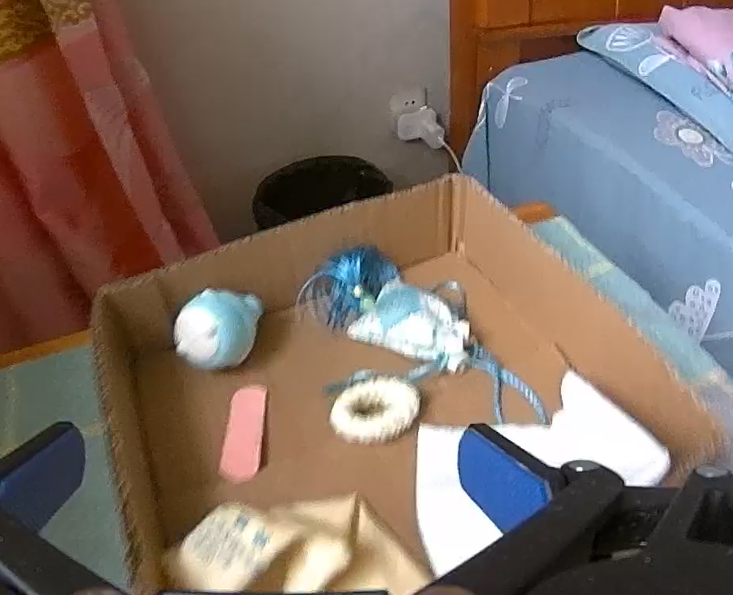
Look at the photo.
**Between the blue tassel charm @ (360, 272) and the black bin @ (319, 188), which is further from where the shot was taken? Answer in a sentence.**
Between the black bin @ (319, 188) and the blue tassel charm @ (360, 272), the object deeper in the scene is the black bin.

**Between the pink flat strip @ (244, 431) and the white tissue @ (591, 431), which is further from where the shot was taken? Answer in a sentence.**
Between the white tissue @ (591, 431) and the pink flat strip @ (244, 431), the object deeper in the scene is the pink flat strip.

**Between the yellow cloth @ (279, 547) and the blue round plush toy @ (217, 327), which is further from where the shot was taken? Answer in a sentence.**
Between the blue round plush toy @ (217, 327) and the yellow cloth @ (279, 547), the object deeper in the scene is the blue round plush toy.

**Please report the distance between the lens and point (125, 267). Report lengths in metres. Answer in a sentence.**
Looking through the camera, point (125, 267) is about 0.674 metres away.

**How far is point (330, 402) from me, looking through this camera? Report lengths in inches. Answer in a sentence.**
In this image, the depth of point (330, 402) is roughly 13.3 inches.

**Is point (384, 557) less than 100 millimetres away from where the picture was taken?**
No

